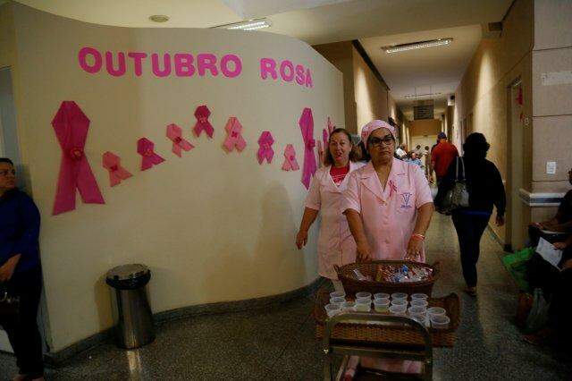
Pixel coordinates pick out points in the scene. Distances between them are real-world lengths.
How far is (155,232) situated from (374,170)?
2.09 metres

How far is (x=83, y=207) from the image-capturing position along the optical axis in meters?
3.09

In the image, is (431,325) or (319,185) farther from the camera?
(319,185)

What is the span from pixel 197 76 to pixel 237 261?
67.5 inches

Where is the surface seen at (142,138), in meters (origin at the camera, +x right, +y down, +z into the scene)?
(-1.21, -0.44, 3.35)

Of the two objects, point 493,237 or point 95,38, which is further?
point 493,237

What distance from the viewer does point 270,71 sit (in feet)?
12.3

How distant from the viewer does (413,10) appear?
4469 millimetres

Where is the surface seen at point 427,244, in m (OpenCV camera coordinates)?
(2.12, 0.81, 5.93)

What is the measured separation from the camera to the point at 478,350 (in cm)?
281

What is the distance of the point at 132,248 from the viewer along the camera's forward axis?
3.38m

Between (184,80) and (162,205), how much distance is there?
3.63ft

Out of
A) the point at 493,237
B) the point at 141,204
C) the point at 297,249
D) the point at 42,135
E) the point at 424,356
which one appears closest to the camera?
the point at 424,356

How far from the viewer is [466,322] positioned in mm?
3246

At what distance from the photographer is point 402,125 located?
19.4 meters

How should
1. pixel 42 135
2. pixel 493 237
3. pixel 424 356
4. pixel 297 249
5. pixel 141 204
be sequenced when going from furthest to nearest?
pixel 493 237
pixel 297 249
pixel 141 204
pixel 42 135
pixel 424 356

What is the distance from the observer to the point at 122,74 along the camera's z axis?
128 inches

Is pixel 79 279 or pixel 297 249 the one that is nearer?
pixel 79 279

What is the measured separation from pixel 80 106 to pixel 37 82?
33cm

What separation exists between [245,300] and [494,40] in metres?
5.16

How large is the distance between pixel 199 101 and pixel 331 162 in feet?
4.30

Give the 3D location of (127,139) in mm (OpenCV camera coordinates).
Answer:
(-1317, -419, 3293)

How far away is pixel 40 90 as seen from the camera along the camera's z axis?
284 cm
